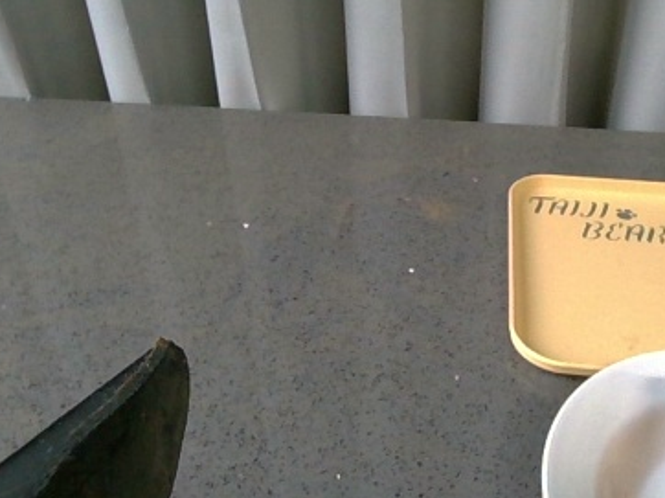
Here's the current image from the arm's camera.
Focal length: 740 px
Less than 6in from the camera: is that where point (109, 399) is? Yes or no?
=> Yes.
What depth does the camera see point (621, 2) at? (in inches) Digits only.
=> 25.1
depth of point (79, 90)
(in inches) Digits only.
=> 32.0
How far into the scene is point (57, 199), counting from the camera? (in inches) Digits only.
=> 24.8
